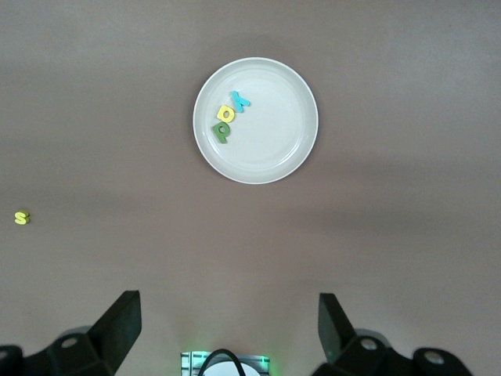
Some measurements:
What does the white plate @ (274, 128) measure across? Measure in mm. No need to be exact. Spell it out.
one hundred ninety-six millimetres
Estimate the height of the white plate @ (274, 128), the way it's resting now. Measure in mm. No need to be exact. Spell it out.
twenty millimetres
